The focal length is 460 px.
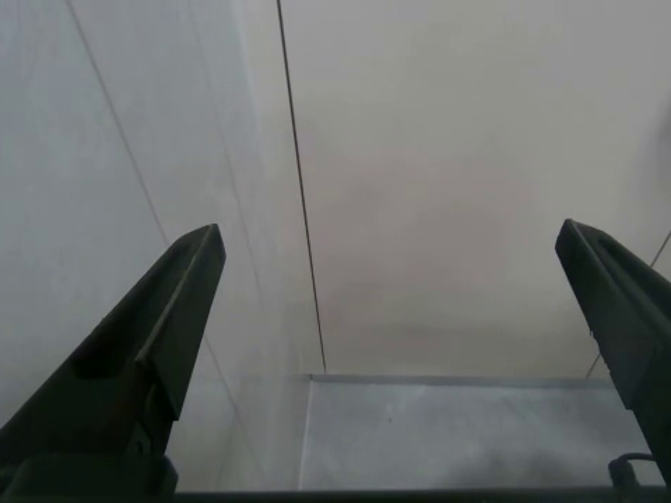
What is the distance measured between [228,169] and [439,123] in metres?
0.191

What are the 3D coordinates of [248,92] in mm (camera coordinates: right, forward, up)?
(-70, 374, 128)

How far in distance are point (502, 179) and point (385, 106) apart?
13.9 centimetres

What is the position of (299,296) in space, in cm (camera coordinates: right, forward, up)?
(-4.4, 56.8, -5.7)

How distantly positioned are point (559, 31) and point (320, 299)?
14.86 inches

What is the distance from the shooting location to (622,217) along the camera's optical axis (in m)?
0.462

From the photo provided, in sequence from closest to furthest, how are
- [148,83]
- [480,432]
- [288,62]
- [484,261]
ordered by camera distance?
[148,83] → [288,62] → [484,261] → [480,432]

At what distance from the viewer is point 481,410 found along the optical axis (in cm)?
73.9

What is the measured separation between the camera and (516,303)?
0.565m

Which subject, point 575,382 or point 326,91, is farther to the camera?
point 575,382

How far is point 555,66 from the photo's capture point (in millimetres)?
358

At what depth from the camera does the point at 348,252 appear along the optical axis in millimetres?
512

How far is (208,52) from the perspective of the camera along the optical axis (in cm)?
27.6

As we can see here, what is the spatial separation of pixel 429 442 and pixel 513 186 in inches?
18.00

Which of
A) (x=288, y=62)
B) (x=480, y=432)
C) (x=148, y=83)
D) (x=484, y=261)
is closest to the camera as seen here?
(x=148, y=83)

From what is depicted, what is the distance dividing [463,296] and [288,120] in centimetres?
30.6

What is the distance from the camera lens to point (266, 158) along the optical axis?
42.7 centimetres

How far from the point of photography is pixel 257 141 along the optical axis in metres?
0.406

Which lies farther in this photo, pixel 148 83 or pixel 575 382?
pixel 575 382

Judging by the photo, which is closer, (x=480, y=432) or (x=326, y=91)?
(x=326, y=91)

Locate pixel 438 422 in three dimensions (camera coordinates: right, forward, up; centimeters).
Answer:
(16.5, 71.7, -27.5)

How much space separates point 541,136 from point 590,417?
1.805 ft

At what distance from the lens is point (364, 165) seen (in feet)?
1.413
